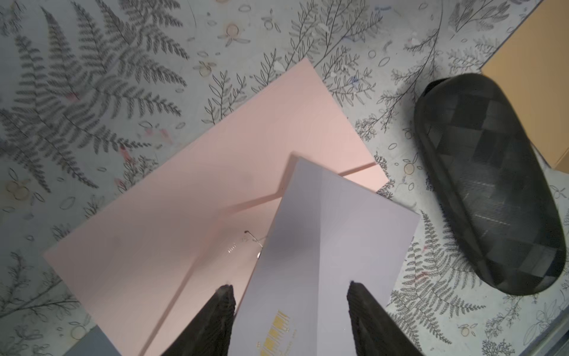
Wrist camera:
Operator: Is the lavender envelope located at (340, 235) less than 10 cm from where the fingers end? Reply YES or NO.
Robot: YES.
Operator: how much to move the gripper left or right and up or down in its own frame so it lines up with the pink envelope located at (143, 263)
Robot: 10.0 cm to the left and 2.3 cm down.
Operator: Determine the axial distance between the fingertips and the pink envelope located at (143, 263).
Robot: 3.6 cm.
